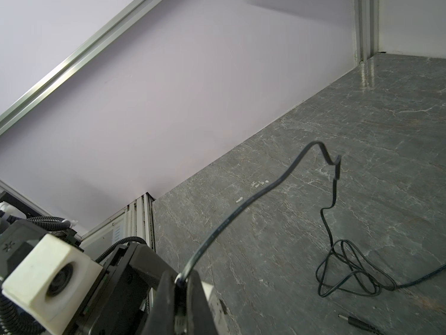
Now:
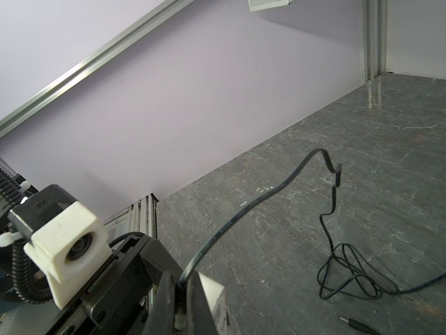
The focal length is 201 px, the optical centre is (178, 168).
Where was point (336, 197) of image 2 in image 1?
[336, 191]
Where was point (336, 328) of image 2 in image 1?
[336, 326]
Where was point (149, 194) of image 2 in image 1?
[144, 193]
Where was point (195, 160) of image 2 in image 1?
[189, 156]
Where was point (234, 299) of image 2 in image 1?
[233, 300]
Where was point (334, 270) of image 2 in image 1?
[333, 266]
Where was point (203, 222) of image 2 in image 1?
[200, 220]
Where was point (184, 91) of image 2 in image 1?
[173, 86]
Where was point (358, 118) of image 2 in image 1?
[352, 103]
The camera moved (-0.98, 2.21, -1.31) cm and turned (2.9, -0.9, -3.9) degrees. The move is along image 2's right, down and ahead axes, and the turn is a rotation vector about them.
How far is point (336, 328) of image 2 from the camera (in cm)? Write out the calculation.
In image 1: (336, 326)
Lens distortion: small, but non-square pixels can throw off triangulation
Depth: about 24.3 cm
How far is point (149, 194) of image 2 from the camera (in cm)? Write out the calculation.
In image 1: (144, 193)
Lens distortion: small
Without the rotation = (144, 193) rotated by (-2.9, 0.9, 3.9) degrees = (145, 201)
Disparity in y = 201 - 194 = 7 px, too small to triangulate
Depth: about 67.7 cm
